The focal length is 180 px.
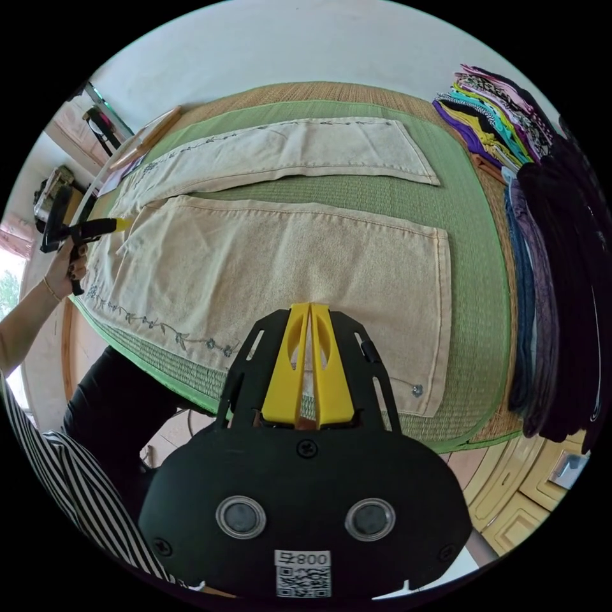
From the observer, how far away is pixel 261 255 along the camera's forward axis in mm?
227

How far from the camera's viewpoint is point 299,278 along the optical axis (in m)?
0.216

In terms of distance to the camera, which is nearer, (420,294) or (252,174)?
(420,294)

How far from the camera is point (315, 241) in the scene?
217 mm

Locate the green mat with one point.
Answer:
(475, 268)

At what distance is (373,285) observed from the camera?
0.204 metres

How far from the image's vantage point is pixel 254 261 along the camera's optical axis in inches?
8.90

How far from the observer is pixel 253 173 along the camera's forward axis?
0.885 feet

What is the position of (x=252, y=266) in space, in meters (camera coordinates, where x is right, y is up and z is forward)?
(-0.074, 0.057, 0.226)

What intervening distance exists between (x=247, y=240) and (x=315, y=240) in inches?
3.69

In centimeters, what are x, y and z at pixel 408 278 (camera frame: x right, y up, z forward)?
(12.1, 3.9, 19.9)

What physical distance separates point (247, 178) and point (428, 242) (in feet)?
1.056

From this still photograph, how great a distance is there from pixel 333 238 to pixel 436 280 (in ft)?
0.471

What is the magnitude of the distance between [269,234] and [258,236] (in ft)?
0.050

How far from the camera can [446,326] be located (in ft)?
0.579

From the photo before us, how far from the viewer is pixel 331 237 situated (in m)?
0.217
